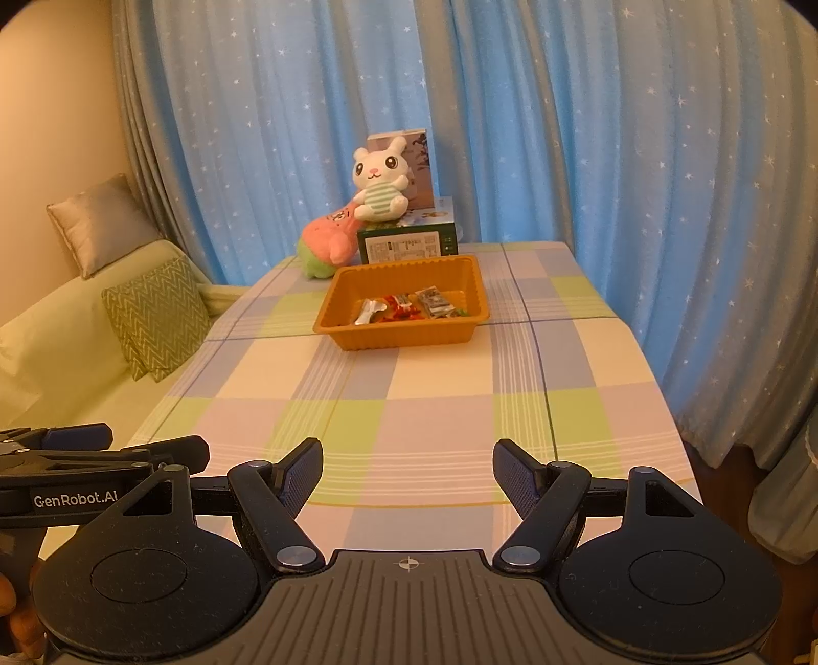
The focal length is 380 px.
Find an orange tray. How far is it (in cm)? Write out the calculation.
Location: (404, 335)
Opposite edges: (320, 309), (486, 297)
Size in the image = sqrt((486 - 320)^2 + (309 - 297)^2) = 166 px
Physical size: about 27.4 cm
Distance = focal length * physical size / size in the image = 380 * 27.4 / 166 = 62.7 cm
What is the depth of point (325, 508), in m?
0.389
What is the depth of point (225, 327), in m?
0.758
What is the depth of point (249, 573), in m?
0.051
